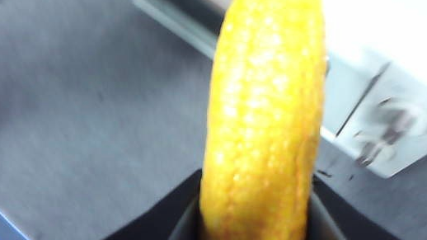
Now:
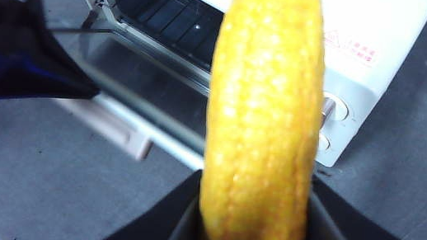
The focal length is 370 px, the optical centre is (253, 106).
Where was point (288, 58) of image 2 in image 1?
moved
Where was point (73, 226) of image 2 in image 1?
[103, 224]
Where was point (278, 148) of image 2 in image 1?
moved
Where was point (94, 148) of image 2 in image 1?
[125, 139]
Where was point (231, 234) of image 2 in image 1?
moved
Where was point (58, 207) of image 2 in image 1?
[86, 202]
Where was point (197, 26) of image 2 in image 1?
hidden
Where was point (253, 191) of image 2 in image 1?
moved
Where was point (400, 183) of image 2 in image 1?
out of view
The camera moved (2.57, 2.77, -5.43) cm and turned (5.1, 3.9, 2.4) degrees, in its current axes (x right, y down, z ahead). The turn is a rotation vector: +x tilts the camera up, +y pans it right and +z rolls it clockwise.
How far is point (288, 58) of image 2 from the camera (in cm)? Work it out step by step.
Match in image 1: it moved, so can't triangulate
Depth ≈ 9.2 cm
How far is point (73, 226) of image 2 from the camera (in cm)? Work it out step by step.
Match in image 1: (103, 224)
Lens distortion: small
With the camera's turn undone = (103, 224) rotated by (-5.1, -3.9, -2.4) degrees = (73, 273)
Disparity in y = 273 - 226 = 47 px
Pixels from centre = 273 - 106 = 167 px
Depth = (focal length · move down - pixels from centre · move ahead) / disparity = (370 · 2.77 - 167 · (-5.43)) / 47 = (1024.9 - (-906.81)) / 47 = 1931.71 / 47 = 41.1 cm
